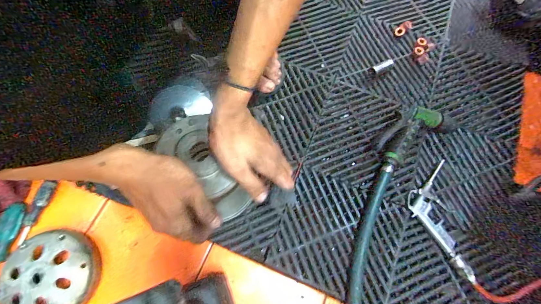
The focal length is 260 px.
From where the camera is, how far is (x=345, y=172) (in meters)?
0.495

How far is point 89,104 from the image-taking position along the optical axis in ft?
1.080

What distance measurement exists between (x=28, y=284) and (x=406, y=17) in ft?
2.951

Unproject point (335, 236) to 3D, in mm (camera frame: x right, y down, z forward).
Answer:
(112, 146, 451)

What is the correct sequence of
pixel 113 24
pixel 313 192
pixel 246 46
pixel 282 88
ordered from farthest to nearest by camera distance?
pixel 282 88, pixel 313 192, pixel 113 24, pixel 246 46

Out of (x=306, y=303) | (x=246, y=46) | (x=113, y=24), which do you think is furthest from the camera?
(x=306, y=303)

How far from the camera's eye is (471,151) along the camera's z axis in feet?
1.693

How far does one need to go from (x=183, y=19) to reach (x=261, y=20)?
0.144 metres

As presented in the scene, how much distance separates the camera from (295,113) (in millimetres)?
526

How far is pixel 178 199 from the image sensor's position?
284mm

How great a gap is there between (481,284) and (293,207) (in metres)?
0.321

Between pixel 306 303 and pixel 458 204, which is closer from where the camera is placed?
pixel 306 303

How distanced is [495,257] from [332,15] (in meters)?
0.592

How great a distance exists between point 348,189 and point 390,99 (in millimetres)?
222

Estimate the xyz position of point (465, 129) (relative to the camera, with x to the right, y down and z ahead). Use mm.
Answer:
(396, -45, 529)

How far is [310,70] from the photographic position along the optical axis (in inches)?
22.21

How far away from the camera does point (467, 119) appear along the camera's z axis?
54.0 centimetres

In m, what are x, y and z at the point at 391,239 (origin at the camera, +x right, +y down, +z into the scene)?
(0.211, 0.152, 0.454)

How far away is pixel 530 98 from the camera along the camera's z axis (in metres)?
0.637

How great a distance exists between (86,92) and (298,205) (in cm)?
36.0

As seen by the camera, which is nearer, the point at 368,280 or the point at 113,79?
the point at 113,79

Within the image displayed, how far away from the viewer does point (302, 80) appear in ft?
1.815
